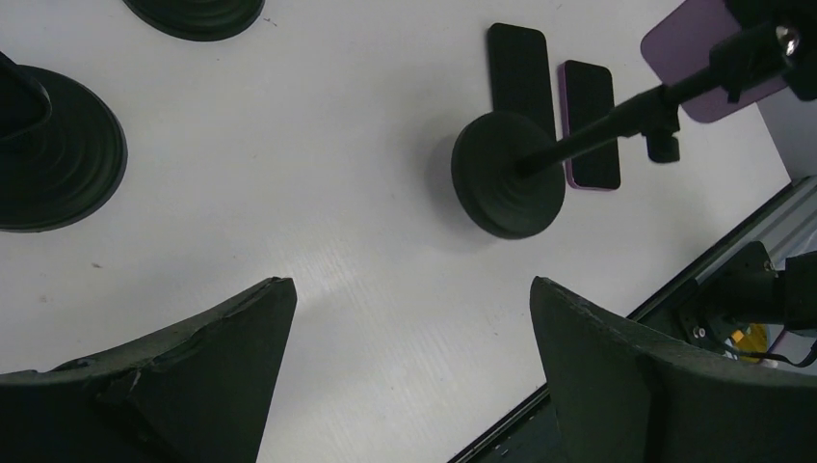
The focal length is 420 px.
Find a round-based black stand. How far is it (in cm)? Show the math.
Location: (64, 161)
Edges: (63, 75), (63, 226)
Apparent size = 226 - 75 = 151 px
Physical size ≈ 10.8 cm
Depth = focal length * physical size / apparent size = 420 * 10.8 / 151 = 30.0 cm
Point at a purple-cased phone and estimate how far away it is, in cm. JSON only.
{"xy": [698, 24], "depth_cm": 23.0}
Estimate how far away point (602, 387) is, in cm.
9.0
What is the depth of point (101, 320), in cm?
28.9
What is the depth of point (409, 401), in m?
0.359
